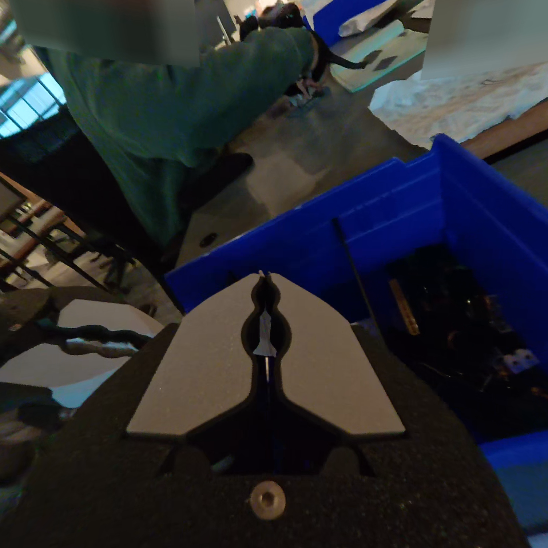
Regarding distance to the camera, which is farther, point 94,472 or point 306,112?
point 306,112

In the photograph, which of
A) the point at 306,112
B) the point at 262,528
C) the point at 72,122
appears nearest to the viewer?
the point at 262,528

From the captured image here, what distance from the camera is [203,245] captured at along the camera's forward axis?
487 millimetres

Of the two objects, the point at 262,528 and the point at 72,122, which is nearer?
the point at 262,528

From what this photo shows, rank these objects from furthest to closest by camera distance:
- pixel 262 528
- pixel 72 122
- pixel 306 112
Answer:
pixel 72 122
pixel 306 112
pixel 262 528

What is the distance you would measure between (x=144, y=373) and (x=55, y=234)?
16.333 feet

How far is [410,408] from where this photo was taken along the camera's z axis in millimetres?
66

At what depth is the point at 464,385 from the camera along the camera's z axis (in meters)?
0.196

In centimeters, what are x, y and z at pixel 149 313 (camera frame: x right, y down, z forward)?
(-81.9, 27.3, 188.4)

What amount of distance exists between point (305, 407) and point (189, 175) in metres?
0.687

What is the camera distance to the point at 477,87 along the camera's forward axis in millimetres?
390

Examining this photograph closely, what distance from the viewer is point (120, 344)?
0.171 m

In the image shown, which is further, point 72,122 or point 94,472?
point 72,122

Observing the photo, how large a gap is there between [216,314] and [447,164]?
226 mm

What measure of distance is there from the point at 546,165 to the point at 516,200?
209 mm

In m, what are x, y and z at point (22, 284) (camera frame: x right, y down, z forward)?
(-2.630, 0.137, 3.012)

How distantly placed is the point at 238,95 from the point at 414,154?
0.904 feet

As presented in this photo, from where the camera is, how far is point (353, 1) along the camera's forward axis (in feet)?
3.390

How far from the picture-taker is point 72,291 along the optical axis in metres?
0.206

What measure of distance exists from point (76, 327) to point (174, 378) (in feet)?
0.455

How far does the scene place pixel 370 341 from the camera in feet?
0.284

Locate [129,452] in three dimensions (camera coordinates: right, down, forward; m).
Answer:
(-0.030, 0.037, 0.056)

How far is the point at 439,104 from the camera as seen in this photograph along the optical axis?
0.404m
